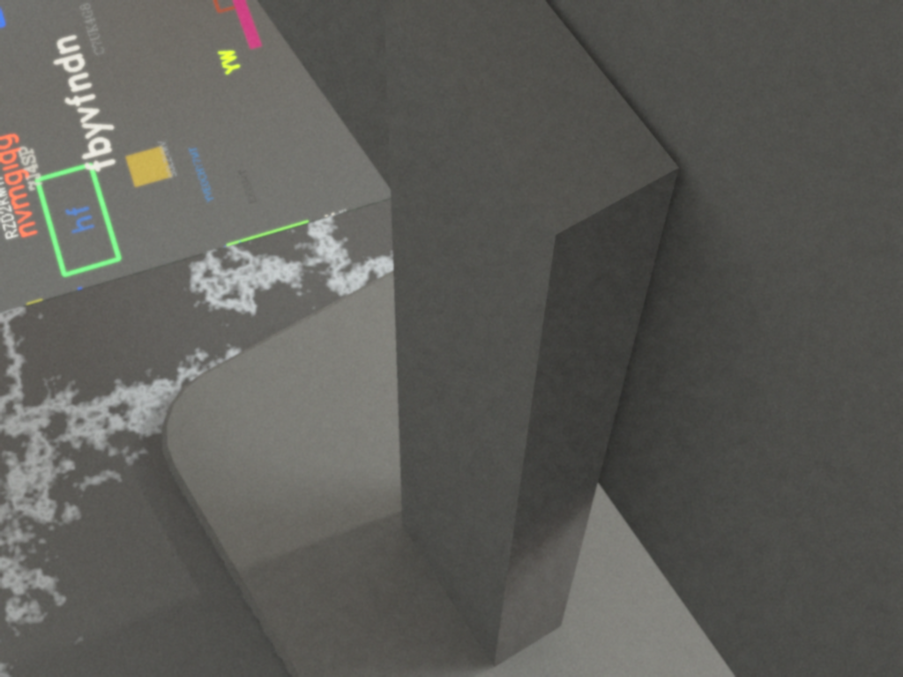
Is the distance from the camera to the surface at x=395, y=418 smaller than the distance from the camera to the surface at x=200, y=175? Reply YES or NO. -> YES.
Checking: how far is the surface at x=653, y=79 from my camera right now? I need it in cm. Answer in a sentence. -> The surface at x=653, y=79 has a depth from the camera of 27.7 cm.
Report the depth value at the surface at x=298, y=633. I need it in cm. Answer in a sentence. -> The surface at x=298, y=633 is at a depth of 52.2 cm.
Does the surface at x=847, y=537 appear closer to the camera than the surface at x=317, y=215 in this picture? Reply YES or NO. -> YES.
